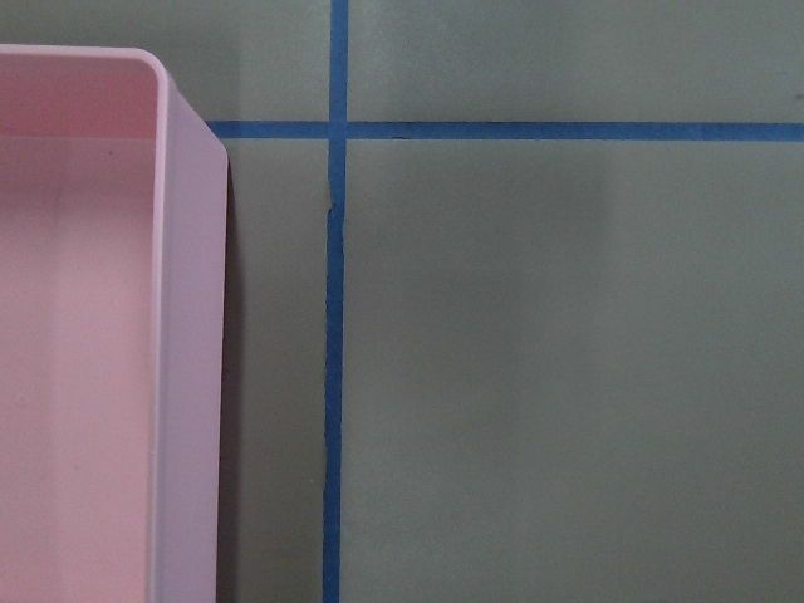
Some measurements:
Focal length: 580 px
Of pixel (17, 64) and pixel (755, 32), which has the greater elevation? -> pixel (17, 64)
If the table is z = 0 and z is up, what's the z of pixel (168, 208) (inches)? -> 4.0 inches
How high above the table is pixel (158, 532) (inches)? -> 4.0 inches
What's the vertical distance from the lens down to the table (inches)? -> 13.3 inches
